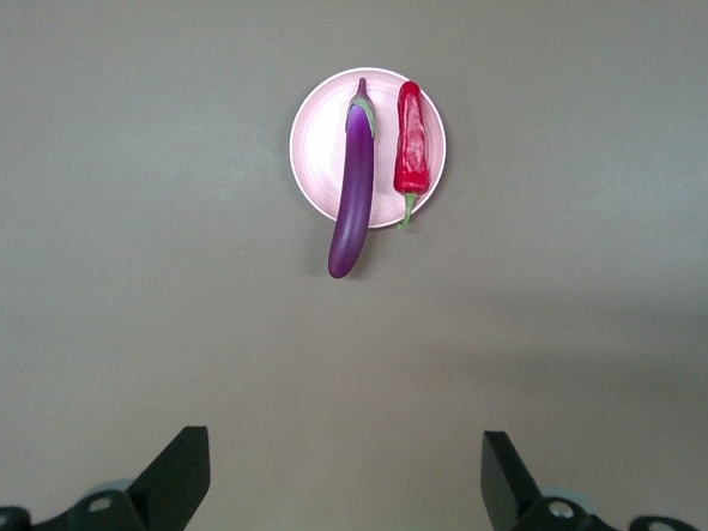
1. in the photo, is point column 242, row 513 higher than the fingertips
No.
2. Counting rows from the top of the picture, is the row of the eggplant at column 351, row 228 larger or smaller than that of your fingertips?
Smaller.
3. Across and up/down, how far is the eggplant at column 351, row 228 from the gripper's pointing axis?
Left: 0.7 in and up: 3.6 in.
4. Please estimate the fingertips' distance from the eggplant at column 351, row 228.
16.1 in.
